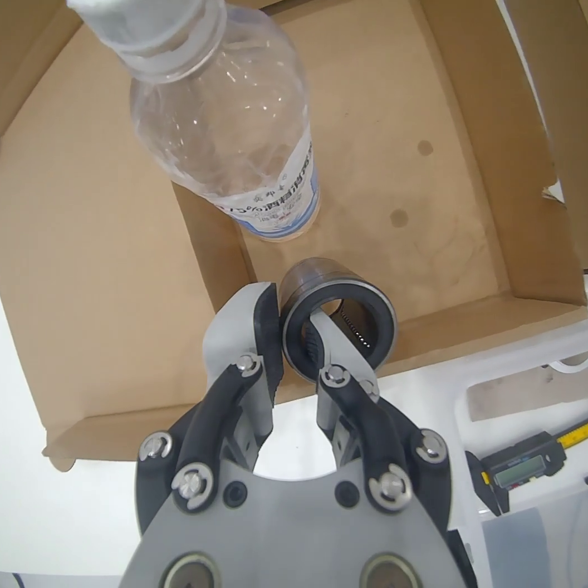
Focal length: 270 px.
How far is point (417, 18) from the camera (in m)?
0.194
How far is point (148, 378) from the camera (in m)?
0.202
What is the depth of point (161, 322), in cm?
18.9
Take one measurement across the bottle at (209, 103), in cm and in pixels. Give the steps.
Physical span ≈ 6.1 cm
Edge pixels: (140, 140), (298, 56)
Apparent span = √((298 - 140)² + (140 - 56)²) = 179 px
